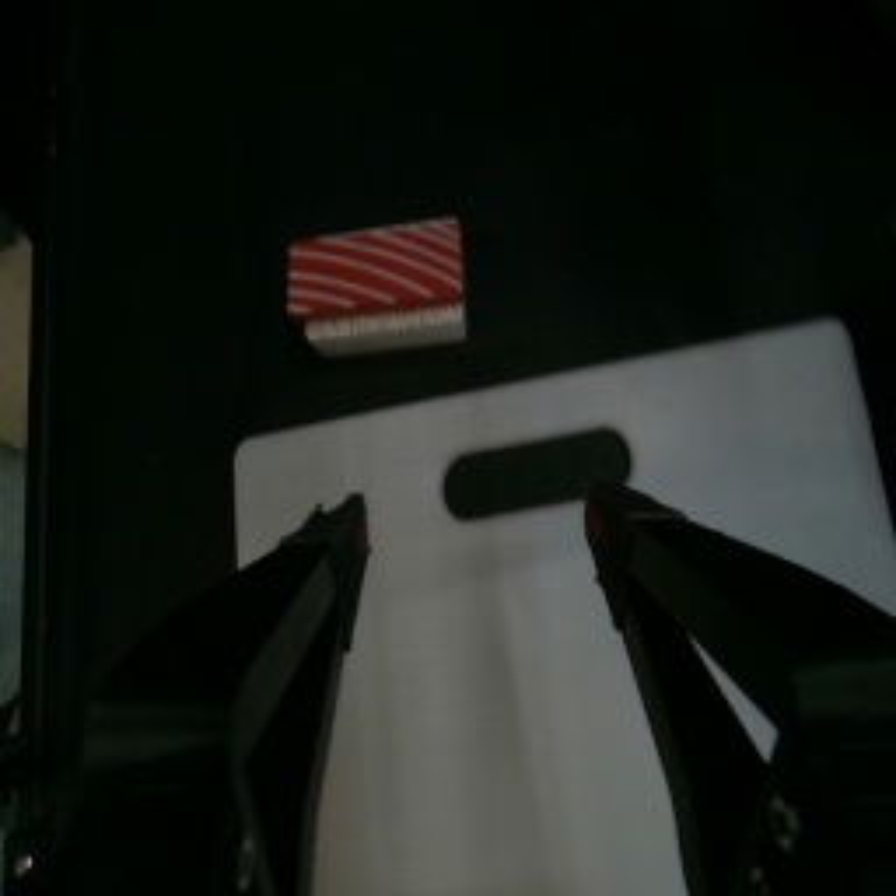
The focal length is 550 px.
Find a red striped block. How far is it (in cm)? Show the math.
Pixel: (376, 288)
Opposite edges: (287, 300), (464, 278)
Size in pixels = √((464 - 287)² + (300 - 278)²) = 178 px
Real size ≈ 8.1 cm
Distance = focal length × real size / size in pixels = 550 × 8.1 / 178 = 25.0 cm
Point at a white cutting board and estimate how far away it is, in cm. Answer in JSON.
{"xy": [561, 666], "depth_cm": 23.2}
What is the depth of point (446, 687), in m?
0.23
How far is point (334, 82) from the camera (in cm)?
30.1
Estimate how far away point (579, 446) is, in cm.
24.9
